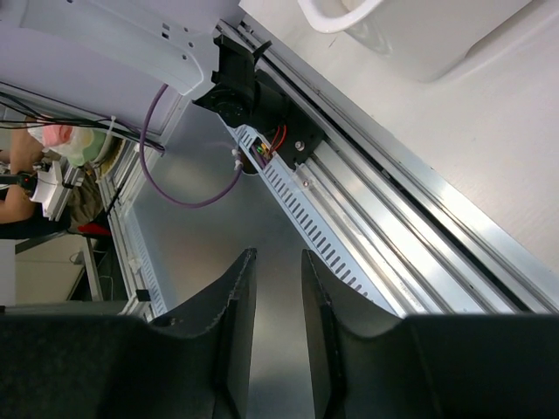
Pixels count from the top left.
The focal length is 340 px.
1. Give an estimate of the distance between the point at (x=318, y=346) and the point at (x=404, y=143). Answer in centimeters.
34.4 centimeters.
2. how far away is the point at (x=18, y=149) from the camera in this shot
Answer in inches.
43.6 inches.
